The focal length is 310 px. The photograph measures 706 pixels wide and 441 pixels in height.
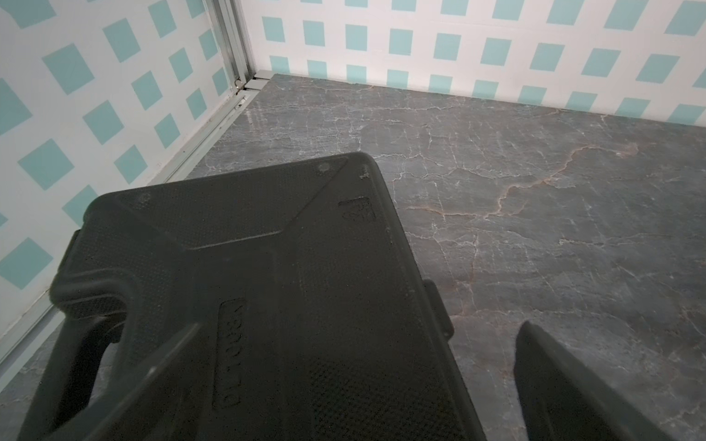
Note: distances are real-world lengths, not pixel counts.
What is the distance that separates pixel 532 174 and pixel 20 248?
0.46 m

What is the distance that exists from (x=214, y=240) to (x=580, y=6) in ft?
1.39

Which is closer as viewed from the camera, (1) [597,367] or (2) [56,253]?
(1) [597,367]

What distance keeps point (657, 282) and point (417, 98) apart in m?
0.30

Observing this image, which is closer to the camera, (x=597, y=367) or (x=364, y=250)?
(x=364, y=250)

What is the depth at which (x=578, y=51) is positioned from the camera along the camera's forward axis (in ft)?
1.14

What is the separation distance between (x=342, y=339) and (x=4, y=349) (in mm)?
286

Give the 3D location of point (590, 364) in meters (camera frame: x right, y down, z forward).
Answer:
(0.143, 0.081, 0.190)

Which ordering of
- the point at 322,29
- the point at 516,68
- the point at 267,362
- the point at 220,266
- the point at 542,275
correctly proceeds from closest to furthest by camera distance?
the point at 267,362
the point at 220,266
the point at 542,275
the point at 516,68
the point at 322,29

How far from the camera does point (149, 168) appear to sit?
358 mm

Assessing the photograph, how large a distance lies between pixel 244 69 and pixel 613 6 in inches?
18.33

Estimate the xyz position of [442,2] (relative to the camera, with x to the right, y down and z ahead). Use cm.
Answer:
(10.6, -24.4, 35.0)

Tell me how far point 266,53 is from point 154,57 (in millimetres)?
158

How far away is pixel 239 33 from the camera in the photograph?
428 mm

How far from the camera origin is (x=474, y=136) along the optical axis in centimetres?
34.7

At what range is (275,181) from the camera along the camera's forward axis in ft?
0.66

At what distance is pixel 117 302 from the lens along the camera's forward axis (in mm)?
162

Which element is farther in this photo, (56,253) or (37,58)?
(56,253)

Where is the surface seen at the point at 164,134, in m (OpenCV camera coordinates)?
(-0.227, -0.098, 0.370)

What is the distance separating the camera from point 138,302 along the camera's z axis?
15.0 cm

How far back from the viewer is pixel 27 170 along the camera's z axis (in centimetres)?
25.1

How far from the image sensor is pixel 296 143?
345 millimetres

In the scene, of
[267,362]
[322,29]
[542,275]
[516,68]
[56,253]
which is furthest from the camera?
[322,29]
